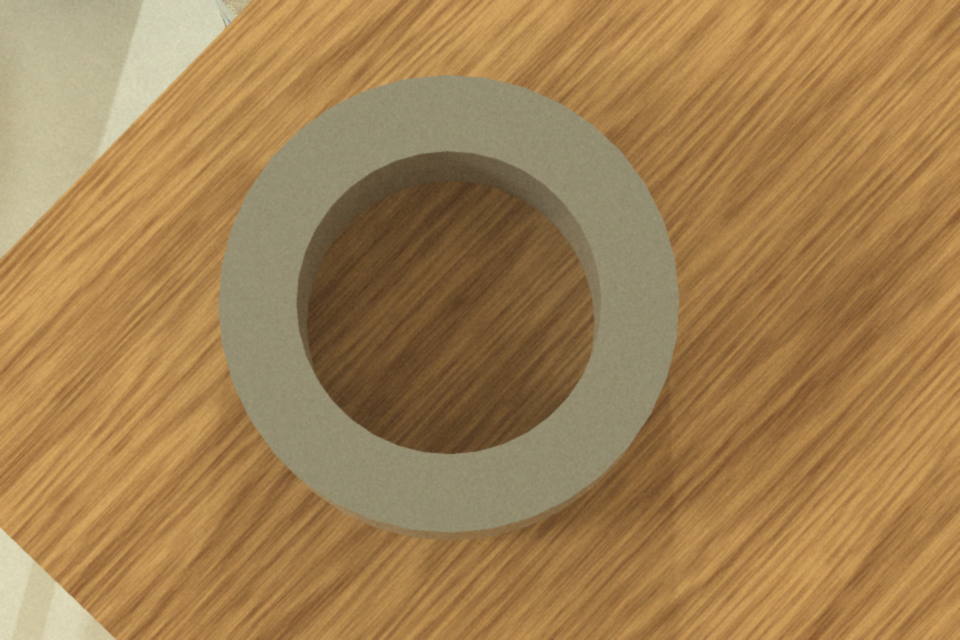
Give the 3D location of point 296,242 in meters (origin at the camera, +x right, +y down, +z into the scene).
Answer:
(-0.046, -0.019, 0.782)

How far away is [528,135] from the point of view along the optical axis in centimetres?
78.5

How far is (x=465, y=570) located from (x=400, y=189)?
102 millimetres

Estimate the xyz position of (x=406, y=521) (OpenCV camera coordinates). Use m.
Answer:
(-0.018, 0.050, 0.774)

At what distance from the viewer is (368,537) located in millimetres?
822

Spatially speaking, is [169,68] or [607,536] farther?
[169,68]

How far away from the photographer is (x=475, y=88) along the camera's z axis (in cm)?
78.6

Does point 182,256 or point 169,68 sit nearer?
point 182,256

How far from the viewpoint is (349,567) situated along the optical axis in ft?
2.693

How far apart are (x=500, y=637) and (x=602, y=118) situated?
0.460ft

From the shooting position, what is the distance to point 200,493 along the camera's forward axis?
823mm

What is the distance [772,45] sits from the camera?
32.93 inches

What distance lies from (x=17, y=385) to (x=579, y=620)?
160 mm

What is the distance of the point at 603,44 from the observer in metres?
0.836

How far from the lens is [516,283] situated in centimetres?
82.9

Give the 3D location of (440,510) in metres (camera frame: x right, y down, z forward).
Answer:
(-0.010, 0.047, 0.774)

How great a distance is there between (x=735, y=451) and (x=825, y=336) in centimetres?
3.9

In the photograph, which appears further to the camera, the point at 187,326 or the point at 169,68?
the point at 169,68

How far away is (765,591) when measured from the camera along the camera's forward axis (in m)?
0.820

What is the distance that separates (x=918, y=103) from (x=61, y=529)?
25.3 centimetres

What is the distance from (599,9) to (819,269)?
0.091m
